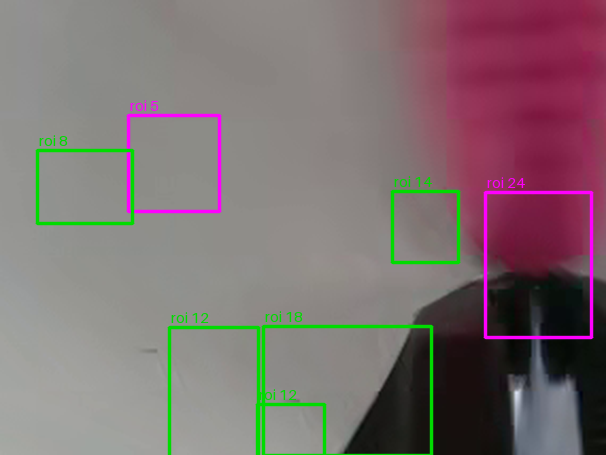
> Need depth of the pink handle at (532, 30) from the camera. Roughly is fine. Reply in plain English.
Estimated at 0.07 m.
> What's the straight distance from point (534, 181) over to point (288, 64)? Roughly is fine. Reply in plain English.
~0.03 m
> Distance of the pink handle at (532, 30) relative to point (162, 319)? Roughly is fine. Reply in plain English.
Somewhere around 0.07 m.
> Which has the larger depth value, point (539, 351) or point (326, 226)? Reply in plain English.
That's point (326, 226).
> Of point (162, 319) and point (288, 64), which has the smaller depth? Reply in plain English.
Point (288, 64), it seems.
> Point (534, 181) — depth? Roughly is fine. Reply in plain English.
About 0.08 m from the camera.
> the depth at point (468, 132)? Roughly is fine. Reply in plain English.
I'd say 0.08 m.
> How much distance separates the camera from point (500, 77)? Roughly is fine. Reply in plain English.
About 0.08 m from the camera.
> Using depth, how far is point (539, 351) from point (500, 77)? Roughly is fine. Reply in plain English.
It's about 0.03 m.
